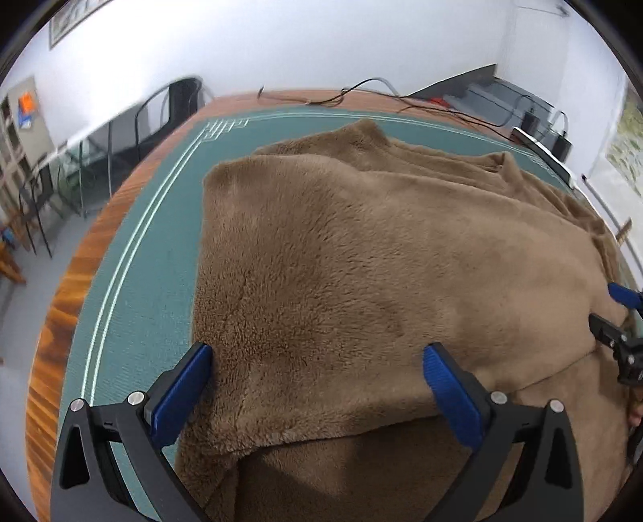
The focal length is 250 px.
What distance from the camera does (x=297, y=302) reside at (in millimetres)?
103

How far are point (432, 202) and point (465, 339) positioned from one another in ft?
0.28

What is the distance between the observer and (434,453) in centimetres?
7.8

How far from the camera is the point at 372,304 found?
10.1 cm

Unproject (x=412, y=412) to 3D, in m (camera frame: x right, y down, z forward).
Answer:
(0.039, 0.056, 0.083)

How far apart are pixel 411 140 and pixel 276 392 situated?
1.101 ft

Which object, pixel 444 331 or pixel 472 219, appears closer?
pixel 444 331

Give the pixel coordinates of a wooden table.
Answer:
[60, 313]

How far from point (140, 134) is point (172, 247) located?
2.13 m

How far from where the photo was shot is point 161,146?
303 millimetres

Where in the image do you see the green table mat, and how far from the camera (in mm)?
(157, 249), 162 mm

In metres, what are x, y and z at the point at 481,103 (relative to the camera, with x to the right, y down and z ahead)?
(1.251, -1.294, 1.217)

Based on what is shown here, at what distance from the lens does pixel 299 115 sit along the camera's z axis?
13.09 inches

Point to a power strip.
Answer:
[539,152]

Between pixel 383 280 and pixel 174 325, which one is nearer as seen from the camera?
pixel 383 280

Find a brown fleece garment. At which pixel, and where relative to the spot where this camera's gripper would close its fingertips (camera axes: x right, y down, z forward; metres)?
[382,261], offset (0.030, -0.040, -0.021)

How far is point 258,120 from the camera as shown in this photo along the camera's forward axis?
323mm

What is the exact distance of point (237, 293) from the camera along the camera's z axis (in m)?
0.11

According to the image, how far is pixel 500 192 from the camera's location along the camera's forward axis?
0.20 m

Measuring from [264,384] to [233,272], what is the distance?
0.05m

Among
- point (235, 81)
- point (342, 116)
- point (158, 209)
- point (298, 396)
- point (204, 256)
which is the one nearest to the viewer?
point (298, 396)
